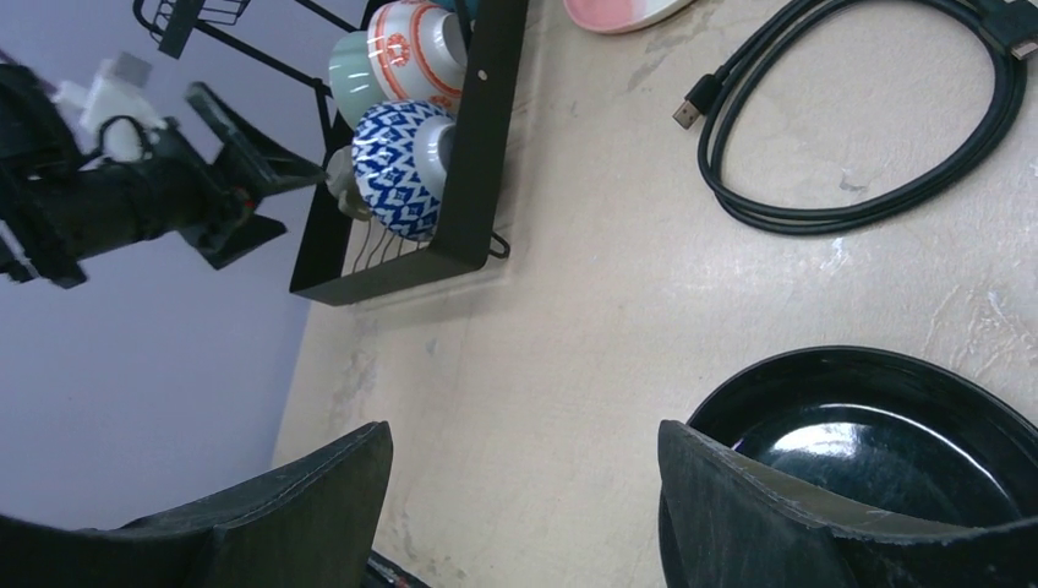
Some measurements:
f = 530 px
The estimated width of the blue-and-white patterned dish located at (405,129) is 7.0 cm.
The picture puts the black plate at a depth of 21.3 cm.
